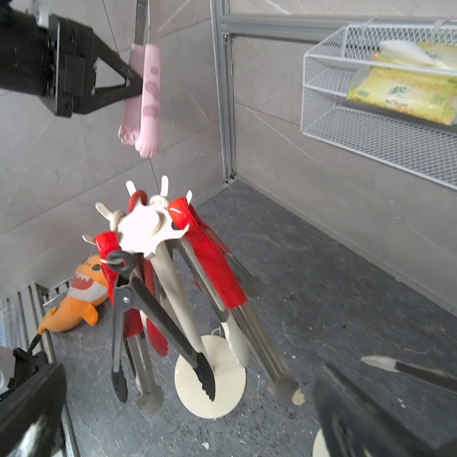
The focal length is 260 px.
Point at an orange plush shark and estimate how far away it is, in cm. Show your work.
Pixel: (88, 288)
Opposite edges: (67, 293), (98, 314)
Size in pixels = √((98 - 67)² + (314 - 293)²) = 37 px
True size ≈ 8.3 cm
Distance = focal length × true size / size in pixels = 260 × 8.3 / 37 = 58.3 cm
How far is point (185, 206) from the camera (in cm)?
21.4
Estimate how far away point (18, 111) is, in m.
0.526
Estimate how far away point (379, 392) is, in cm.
43.8
